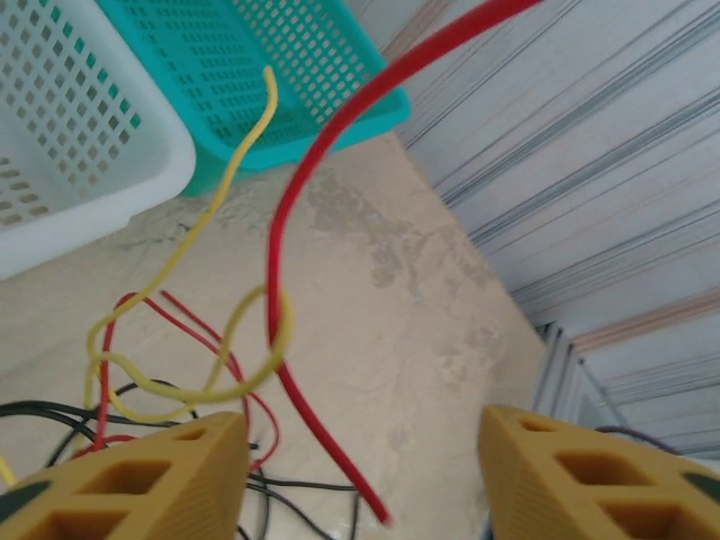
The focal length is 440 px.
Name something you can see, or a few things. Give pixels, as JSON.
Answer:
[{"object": "pale yellow cable", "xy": [204, 221]}, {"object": "red cable", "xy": [272, 282]}]

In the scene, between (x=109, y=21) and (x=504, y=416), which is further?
(x=109, y=21)

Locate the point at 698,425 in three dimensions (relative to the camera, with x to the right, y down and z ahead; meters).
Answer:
(0.505, 0.234, 0.640)

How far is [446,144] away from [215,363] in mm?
487

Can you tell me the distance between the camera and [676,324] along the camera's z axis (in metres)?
0.596

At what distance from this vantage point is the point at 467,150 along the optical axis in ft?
2.102

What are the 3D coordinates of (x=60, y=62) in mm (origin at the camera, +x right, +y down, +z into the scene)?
(-172, -119, 253)

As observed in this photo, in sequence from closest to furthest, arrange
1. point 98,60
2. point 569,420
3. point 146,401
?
1. point 98,60
2. point 146,401
3. point 569,420

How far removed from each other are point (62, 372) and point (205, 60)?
321 millimetres

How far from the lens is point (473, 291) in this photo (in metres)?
0.570

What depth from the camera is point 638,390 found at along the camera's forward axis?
66.3 cm

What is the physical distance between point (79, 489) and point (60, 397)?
0.226 metres

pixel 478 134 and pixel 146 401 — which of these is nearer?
pixel 146 401

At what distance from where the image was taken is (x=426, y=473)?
39.2 centimetres

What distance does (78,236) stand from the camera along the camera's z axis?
0.188m

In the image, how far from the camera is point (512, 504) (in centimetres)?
7.9

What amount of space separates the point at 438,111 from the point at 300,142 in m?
0.393

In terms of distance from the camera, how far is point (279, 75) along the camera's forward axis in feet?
1.587
